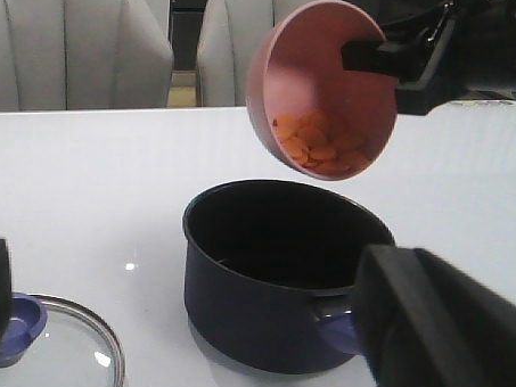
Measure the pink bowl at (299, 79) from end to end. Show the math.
Real size ≈ 12.8 cm
Endpoints: (297, 9), (346, 177)
Size in pixels = √((346 - 297)² + (177 - 9)²) = 175 px
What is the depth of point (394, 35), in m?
0.42
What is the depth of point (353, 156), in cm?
42.9
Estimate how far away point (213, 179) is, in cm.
73.5
